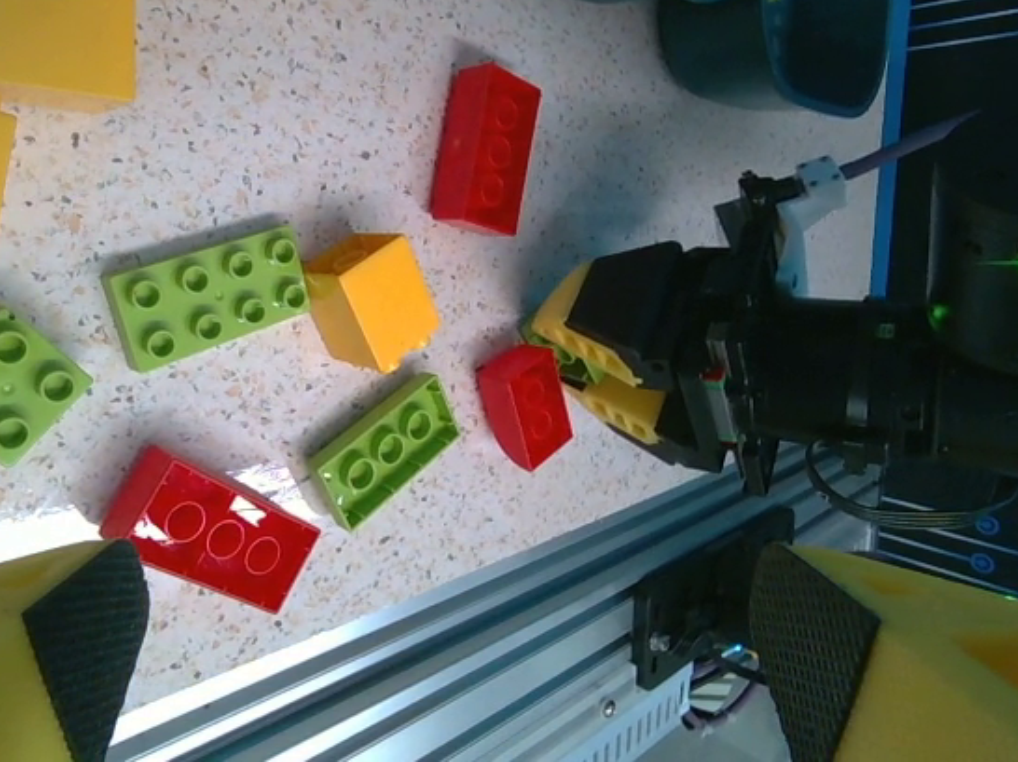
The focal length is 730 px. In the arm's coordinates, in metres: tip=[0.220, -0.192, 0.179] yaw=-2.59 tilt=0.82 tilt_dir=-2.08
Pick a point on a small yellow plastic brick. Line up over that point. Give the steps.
Small yellow plastic brick: pixel (41, 30)
Where the gripper would land: (90, 393)
Offset right in the image: about -0.010 m
Offset up in the image: about 0.094 m
Image right, in the arm's axes = (cos(yaw), sin(yaw)) = (cos(-2.59), sin(-2.59)) = (-0.852, -0.524)
Image up, in the arm's axes = (-sin(yaw), cos(yaw)) = (0.524, -0.852)
Move = offset right * image right + offset up * image up = -0.010 * (-0.852, -0.524) + 0.094 * (0.524, -0.852) = (0.058, -0.075) m
New position = tip + move = (0.220, -0.192) + (0.058, -0.075) = (0.278, -0.267) m
Length of the move = sqrt(0.058^2 + (-0.075)^2) = 0.095 m
Lined up to begin with (within 0.02 m)? 0.095 >= 0.02, so no
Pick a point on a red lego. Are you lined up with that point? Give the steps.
Red lego: pixel (200, 528)
Where the gripper would land: (90, 393)
Offset right in the image: about 0.029 m
Offset up in the image: about -0.047 m
Image right, in the arm's axes = (cos(yaw), sin(yaw)) = (cos(-2.59), sin(-2.59)) = (-0.852, -0.524)
Image up, in the arm's axes = (-sin(yaw), cos(yaw)) = (0.524, -0.852)
Move = offset right * image right + offset up * image up = 0.029 * (-0.852, -0.524) + (-0.047) * (0.524, -0.852) = (-0.049, 0.025) m
New position = tip + move = (0.220, -0.192) + (-0.049, 0.025) = (0.171, -0.167) m
Length of the move = sqrt((-0.049)^2 + 0.025^2) = 0.055 m
Lined up (within 0.02 m)? 0.055 >= 0.02, so no
